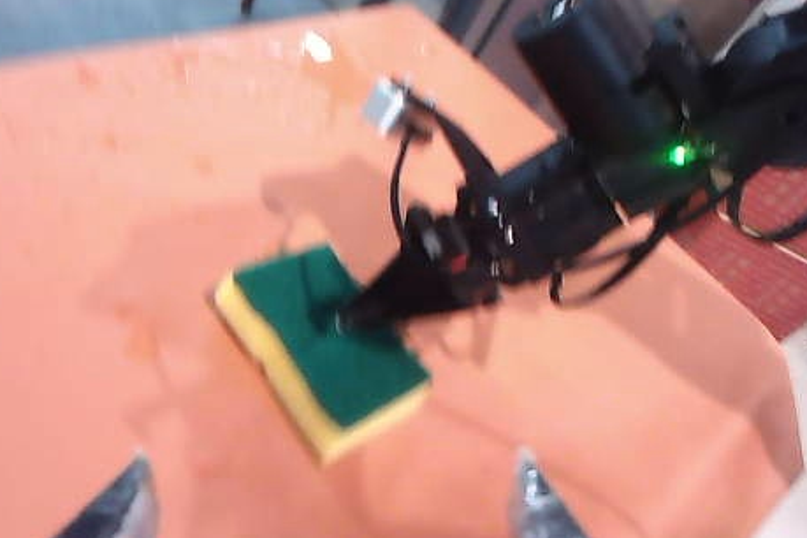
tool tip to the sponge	30.4 centimeters
